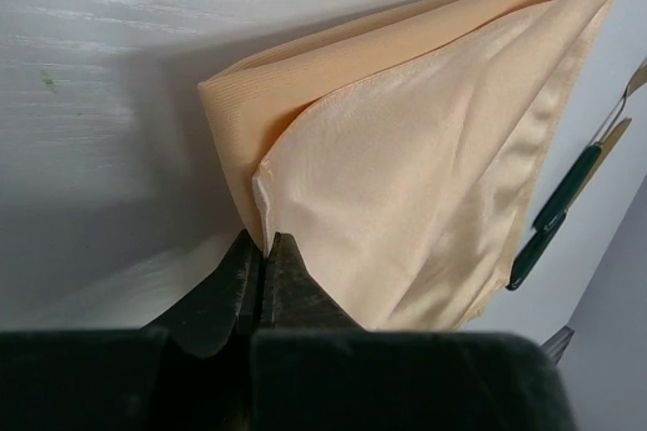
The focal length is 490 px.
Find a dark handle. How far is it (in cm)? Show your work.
Position in the image: (565, 193)
Endpoints: (538, 231), (598, 145)
Apparent size = sqrt((598 - 538)**2 + (231 - 145)**2) = 105 px
True size ~ 8.6 cm
Depth = focal length * true size / apparent size = 490 * 8.6 / 105 = 40.1 cm
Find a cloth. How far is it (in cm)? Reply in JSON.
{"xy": [385, 139], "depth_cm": 18.0}
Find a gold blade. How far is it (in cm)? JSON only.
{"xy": [612, 139], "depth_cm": 41.2}
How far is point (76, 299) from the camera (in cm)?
13.0
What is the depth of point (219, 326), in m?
0.077
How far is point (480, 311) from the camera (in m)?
0.356
